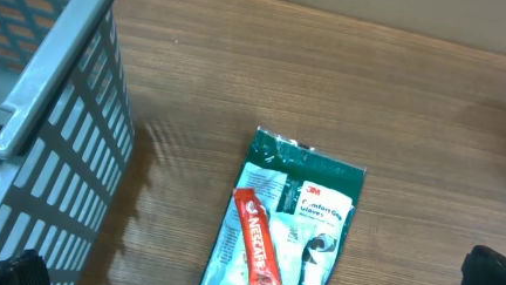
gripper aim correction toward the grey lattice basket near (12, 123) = 4 inches left, then 0 inches up
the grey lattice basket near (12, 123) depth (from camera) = 6 inches
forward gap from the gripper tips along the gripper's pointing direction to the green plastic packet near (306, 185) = 12 inches
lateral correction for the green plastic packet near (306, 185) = right
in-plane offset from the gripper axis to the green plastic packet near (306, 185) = 2 inches right, then 7 inches down
